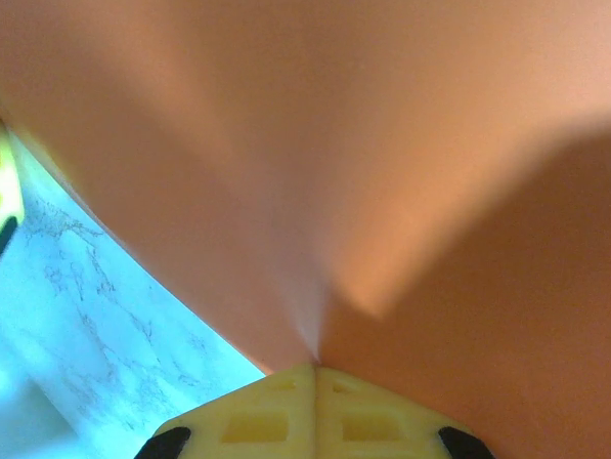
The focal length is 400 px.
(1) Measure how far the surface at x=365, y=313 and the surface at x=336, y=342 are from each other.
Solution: 0.5 in
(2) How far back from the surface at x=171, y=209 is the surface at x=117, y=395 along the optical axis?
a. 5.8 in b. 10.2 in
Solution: a.
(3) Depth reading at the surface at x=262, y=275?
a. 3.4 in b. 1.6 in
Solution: a.
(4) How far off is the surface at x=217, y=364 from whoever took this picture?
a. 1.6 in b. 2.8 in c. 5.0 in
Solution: c.
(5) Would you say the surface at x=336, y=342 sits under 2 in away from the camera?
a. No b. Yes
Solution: a.
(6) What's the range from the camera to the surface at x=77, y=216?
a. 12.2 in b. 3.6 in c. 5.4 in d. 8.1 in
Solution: c.
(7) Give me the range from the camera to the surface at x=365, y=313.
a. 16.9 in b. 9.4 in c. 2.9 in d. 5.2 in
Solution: c.
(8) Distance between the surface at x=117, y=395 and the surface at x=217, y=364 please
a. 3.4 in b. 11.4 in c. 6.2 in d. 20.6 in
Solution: c.
